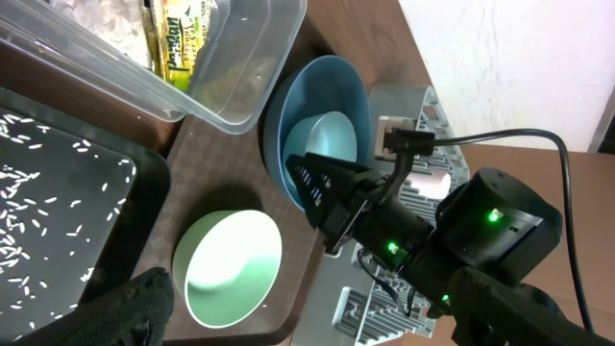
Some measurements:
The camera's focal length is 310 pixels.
If I drew a straight line from the point at (33, 251) to the point at (548, 225), how long would it be?
A: 0.35 metres B: 0.74 metres
Answer: A
How far apart are the point at (276, 240) and the point at (355, 257) in real space, point to point?
A: 0.29 metres B: 0.83 metres C: 0.18 metres D: 0.49 metres
Answer: C
Given the point at (33, 251) and the point at (208, 224), return the one closer to the camera.
A: the point at (208, 224) B: the point at (33, 251)
Answer: B
how far away is the point at (548, 225) from the camera in this shot
A: 0.43 metres B: 0.90 metres C: 1.89 metres D: 0.21 metres
Answer: D
If I'm looking through this camera, how far away is the point at (68, 229)?
A: 0.50 metres B: 2.35 metres C: 0.23 metres D: 1.09 metres
Answer: C
How far off is the point at (276, 240) from whoever took this picture?
A: 0.93 metres B: 0.57 metres C: 0.35 metres
Answer: C
